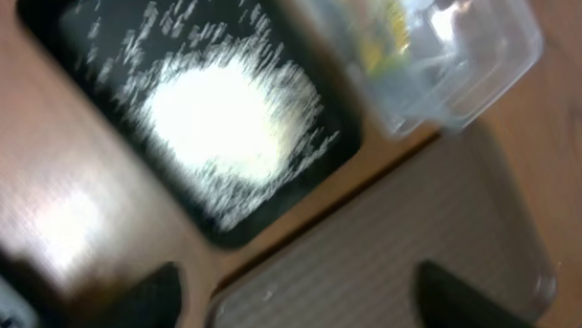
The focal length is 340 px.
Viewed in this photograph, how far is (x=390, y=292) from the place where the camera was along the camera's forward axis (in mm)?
407

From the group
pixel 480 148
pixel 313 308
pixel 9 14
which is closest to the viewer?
pixel 9 14

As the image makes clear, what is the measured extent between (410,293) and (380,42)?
29.7 centimetres

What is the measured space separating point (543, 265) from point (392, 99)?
1.133ft

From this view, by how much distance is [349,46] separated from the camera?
356 millimetres

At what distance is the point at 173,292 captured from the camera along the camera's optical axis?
0.291 feet

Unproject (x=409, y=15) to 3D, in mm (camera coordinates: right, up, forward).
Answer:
(134, 168, 377)

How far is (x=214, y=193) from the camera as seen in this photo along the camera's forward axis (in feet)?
1.120

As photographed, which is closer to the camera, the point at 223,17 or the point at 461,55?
the point at 223,17

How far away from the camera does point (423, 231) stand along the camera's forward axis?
41.2cm

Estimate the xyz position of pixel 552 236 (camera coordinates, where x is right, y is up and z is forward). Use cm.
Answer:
(37.1, -10.3, 47.5)

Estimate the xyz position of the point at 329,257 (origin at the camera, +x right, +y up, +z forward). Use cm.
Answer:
(4.3, -10.3, 38.0)

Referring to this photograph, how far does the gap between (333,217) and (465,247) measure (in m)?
0.190

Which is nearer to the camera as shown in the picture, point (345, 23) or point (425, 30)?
point (345, 23)

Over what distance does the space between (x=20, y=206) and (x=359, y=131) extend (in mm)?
331

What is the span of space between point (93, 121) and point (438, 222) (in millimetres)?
392

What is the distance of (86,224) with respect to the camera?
0.314 metres

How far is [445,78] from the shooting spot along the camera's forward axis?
393 millimetres

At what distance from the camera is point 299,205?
36.9cm

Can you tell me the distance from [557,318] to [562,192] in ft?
0.612

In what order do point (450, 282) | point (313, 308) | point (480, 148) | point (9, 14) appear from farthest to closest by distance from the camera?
point (480, 148) > point (313, 308) > point (9, 14) > point (450, 282)

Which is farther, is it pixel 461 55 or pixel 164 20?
pixel 461 55

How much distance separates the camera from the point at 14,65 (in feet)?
0.940
